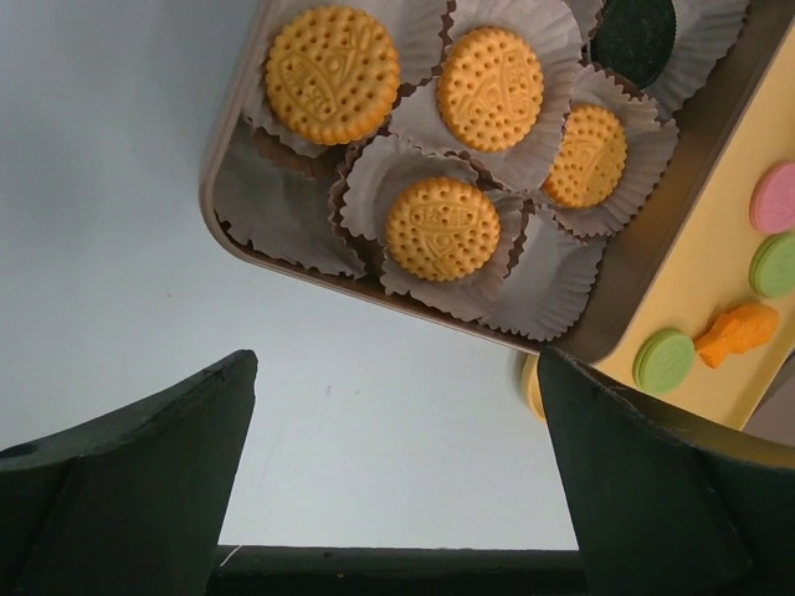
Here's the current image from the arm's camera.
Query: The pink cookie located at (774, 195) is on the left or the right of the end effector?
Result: right
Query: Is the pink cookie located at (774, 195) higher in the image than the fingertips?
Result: yes
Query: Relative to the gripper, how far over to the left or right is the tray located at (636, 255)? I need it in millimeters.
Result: right 112mm
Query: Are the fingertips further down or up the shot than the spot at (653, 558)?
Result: up
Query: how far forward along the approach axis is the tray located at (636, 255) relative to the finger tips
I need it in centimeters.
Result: 7.8cm
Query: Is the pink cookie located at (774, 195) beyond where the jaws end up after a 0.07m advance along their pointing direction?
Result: yes
